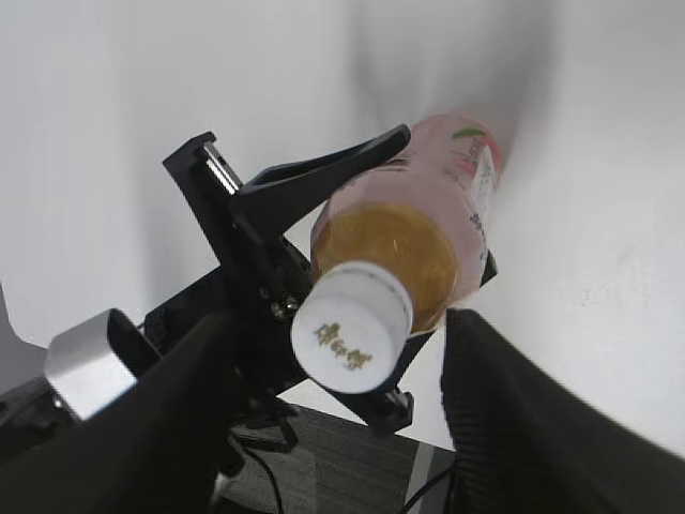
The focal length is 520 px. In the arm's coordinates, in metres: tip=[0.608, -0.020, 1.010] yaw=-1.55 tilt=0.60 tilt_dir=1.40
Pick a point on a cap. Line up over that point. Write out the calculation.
Cap: pixel (353, 326)
Spot straight below the gripper: (339, 347)
Offset right in the picture ~ 0.008 m
Offset up in the picture ~ 0.011 m
Picture right, in the arm's axes = (cos(yaw), sin(yaw)) = (cos(-1.55), sin(-1.55)) = (0.021, -1.000)
Picture up, in the arm's axes = (-sin(yaw), cos(yaw)) = (1.000, 0.021)
Move = offset right * picture right + offset up * picture up = 0.008 * (0.021, -1.000) + 0.011 * (1.000, 0.021) = (0.011, -0.008) m
Goal = tip + move = (0.608, -0.020) + (0.011, -0.008) = (0.619, -0.028) m
Distance to move = sqrt(0.011**2 + (-0.008)**2) = 0.014 m
Lined up before the move (within 0.02 m)? 0.014 < 0.02, so yes
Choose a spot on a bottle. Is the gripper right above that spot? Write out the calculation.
Bottle: pixel (427, 229)
Spot straight below the gripper: (339, 347)
Offset right in the picture ~ 0.006 m
Offset up in the picture ~ 0.021 m
Picture right, in the arm's axes = (cos(yaw), sin(yaw)) = (cos(-1.55), sin(-1.55)) = (0.021, -1.000)
Picture up, in the arm's axes = (-sin(yaw), cos(yaw)) = (1.000, 0.021)
Move = offset right * picture right + offset up * picture up = 0.006 * (0.021, -1.000) + 0.021 * (1.000, 0.021) = (0.021, -0.006) m
Goal = tip + move = (0.608, -0.020) + (0.021, -0.006) = (0.629, -0.026) m
Distance to move = sqrt(0.021**2 + (-0.006)**2) = 0.022 m
Lined up (within 0.02 m)? 0.022 >= 0.02, so no
